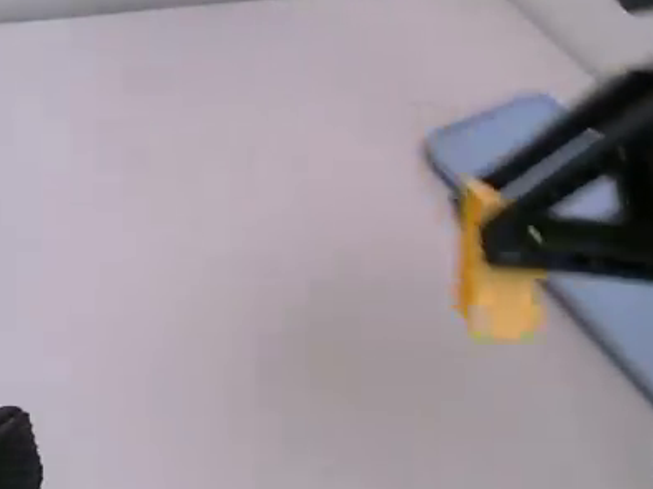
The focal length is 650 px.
Measured along the approach axis, the fingertips are short of the yellow block located at [498, 302] by 116 mm.
In this image, the yellow block located at [498, 302] sits on the gripper's right.
